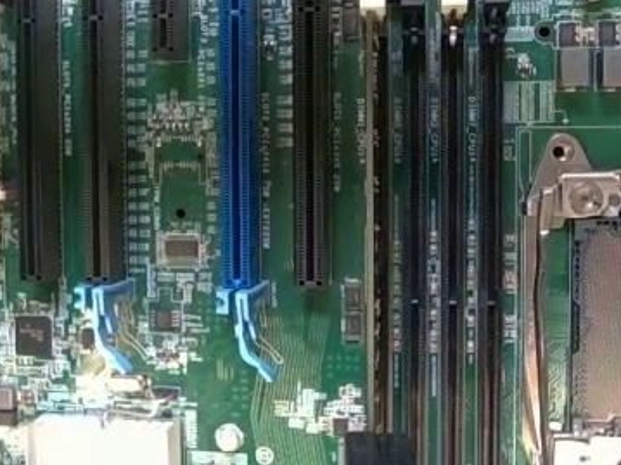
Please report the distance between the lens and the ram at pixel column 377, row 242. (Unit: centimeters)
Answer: Somewhere near 18.9 centimetres.
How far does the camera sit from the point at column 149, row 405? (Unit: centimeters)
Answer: It's about 20.7 centimetres away.
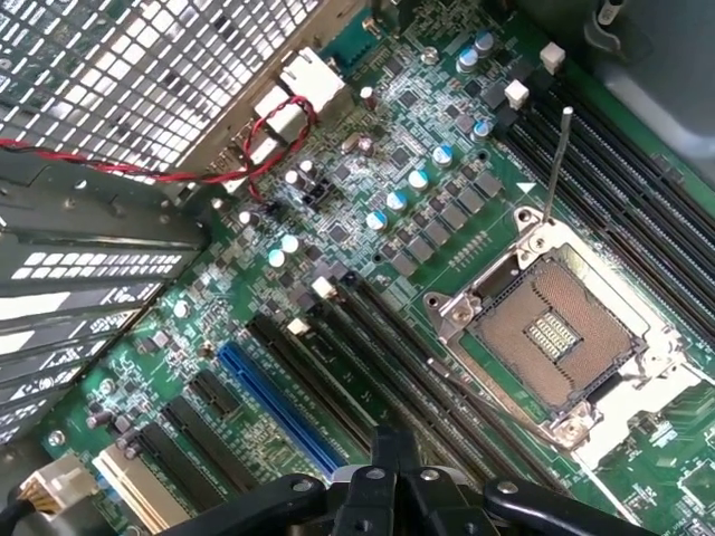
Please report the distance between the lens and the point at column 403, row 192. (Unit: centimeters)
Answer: Somewhere near 20.5 centimetres.
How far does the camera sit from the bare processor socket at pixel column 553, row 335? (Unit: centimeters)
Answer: It's about 19.7 centimetres away.
